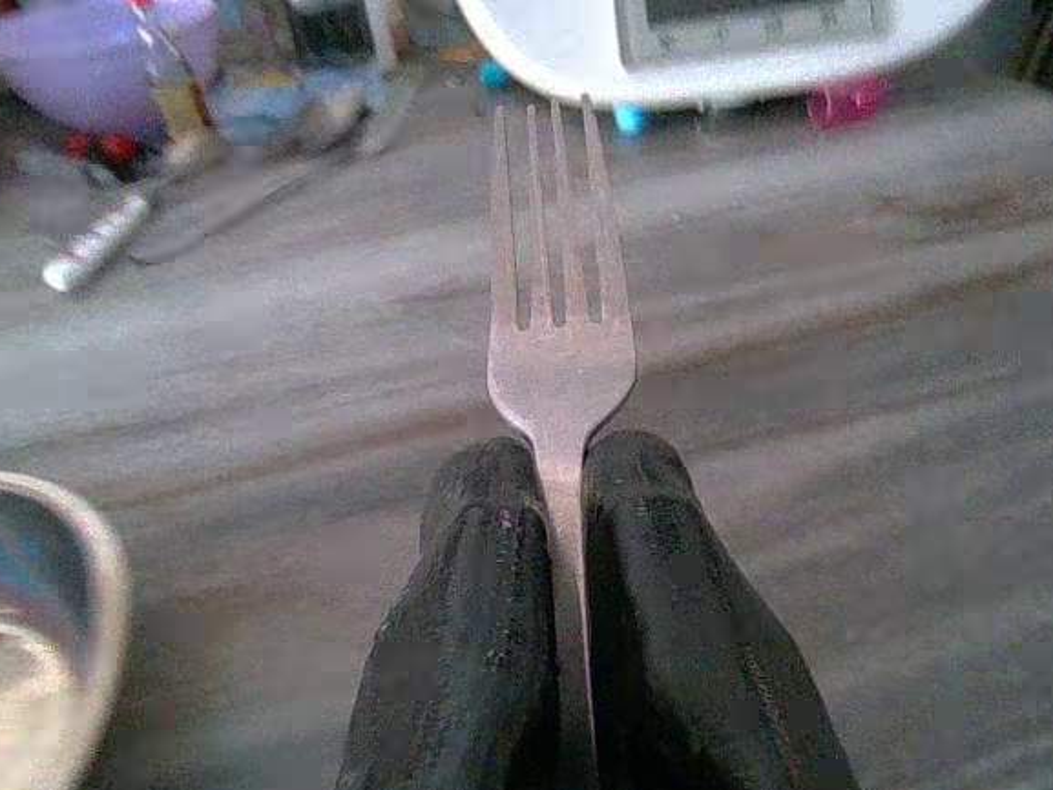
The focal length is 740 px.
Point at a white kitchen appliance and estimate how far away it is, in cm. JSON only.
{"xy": [628, 53], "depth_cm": 33.3}
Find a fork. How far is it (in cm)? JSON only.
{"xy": [562, 369], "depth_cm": 11.2}
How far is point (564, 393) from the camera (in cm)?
10.8
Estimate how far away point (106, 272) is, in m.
0.311
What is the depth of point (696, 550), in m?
0.069
